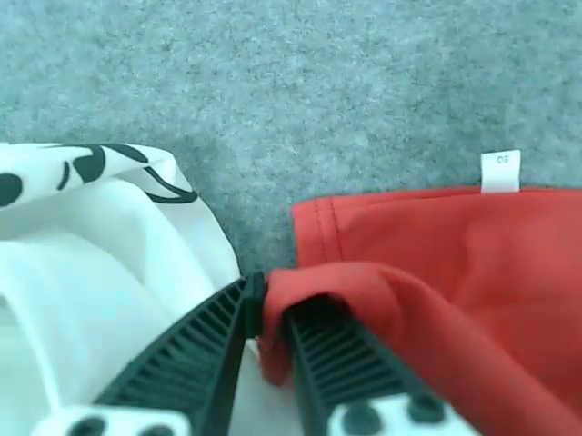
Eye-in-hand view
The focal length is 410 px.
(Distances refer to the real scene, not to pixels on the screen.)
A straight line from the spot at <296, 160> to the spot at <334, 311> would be 3.4 in long.
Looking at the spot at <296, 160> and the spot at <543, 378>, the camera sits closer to the spot at <543, 378>.
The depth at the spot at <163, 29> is 8.1 in.
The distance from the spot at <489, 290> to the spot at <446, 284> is 0.6 in.
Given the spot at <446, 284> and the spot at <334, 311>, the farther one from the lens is the spot at <446, 284>.
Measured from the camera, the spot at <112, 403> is 3.0 in away.
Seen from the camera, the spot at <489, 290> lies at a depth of 5.9 in.
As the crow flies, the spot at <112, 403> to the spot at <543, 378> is 5.4 in.
